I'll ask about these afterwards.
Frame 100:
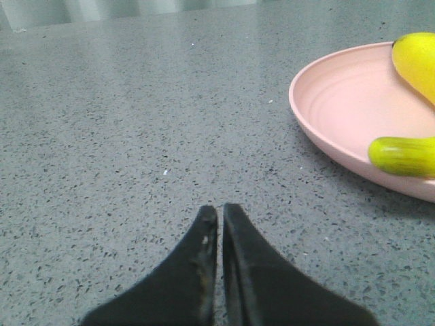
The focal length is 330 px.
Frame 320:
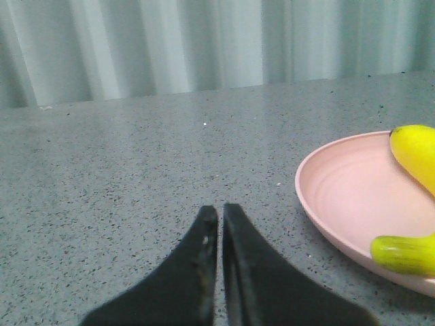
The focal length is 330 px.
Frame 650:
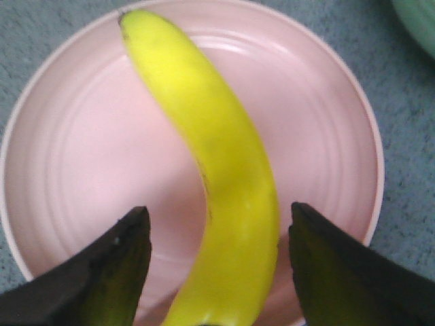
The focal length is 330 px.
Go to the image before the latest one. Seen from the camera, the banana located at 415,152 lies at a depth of 28cm.
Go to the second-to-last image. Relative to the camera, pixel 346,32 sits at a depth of 65cm.
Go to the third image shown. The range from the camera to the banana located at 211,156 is 17cm.
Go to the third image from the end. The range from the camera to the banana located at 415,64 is 26cm.
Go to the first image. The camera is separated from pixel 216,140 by 25cm.
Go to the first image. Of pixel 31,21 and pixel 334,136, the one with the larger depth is pixel 31,21.
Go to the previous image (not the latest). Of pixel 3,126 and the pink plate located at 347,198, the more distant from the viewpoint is pixel 3,126.
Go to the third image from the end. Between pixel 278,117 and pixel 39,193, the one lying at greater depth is pixel 278,117.
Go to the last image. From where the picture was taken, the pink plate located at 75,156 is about 21cm away.
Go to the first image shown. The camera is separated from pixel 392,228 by 17cm.
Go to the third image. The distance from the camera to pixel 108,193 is 20cm.
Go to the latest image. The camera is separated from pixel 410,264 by 19cm.
